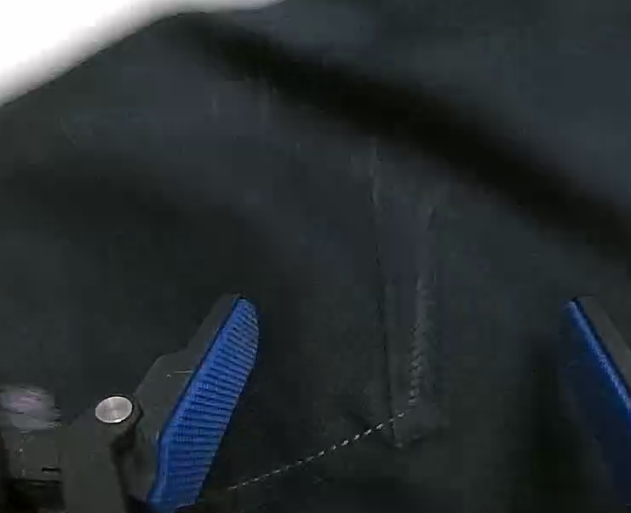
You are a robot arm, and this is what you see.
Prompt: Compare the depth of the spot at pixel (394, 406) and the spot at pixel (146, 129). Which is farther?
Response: the spot at pixel (146, 129)

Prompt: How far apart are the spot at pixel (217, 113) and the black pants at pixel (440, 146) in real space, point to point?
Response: about 65 mm

